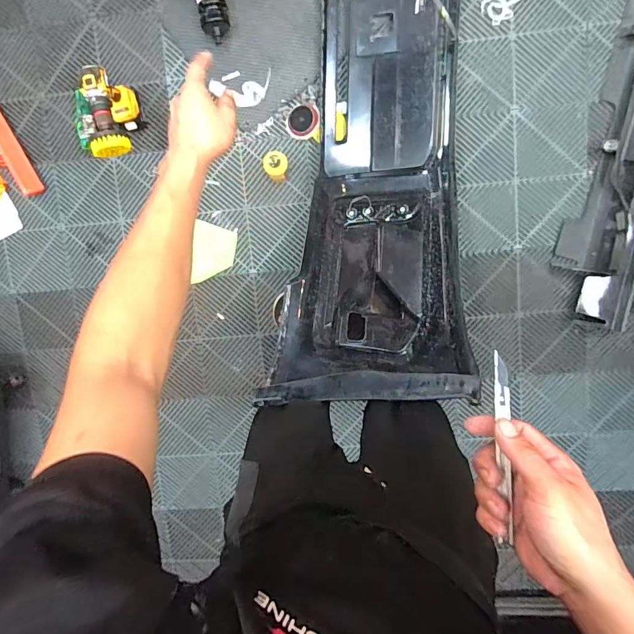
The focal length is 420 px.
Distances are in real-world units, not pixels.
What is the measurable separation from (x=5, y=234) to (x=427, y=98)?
1.356 meters

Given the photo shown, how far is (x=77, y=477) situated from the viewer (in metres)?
0.233

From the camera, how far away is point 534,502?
0.335m

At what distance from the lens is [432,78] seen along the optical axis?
110.1cm

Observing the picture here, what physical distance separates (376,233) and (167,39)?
805mm

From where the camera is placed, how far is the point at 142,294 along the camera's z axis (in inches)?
13.66

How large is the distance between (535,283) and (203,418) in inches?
43.24

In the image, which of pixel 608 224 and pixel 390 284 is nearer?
pixel 390 284

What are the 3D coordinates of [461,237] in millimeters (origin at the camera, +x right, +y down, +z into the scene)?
(416, -239, 1245)

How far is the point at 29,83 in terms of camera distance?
1.121 metres

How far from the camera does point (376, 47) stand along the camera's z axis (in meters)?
1.114

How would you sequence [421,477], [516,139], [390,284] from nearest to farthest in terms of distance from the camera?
[421,477] < [390,284] < [516,139]

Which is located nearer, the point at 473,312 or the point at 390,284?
the point at 390,284

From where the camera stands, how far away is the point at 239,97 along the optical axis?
62.6 cm

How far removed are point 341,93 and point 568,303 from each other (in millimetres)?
879

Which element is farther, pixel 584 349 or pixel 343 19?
pixel 584 349

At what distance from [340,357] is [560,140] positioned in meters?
0.865

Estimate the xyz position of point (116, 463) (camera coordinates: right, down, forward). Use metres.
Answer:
(-0.124, 0.089, 0.256)

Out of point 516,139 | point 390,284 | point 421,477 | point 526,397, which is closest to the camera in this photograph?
point 421,477

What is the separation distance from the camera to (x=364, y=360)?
1.030 metres

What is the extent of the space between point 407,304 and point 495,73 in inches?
27.58

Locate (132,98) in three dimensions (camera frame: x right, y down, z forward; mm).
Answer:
(-518, -615, 1079)

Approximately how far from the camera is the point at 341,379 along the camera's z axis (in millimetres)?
856
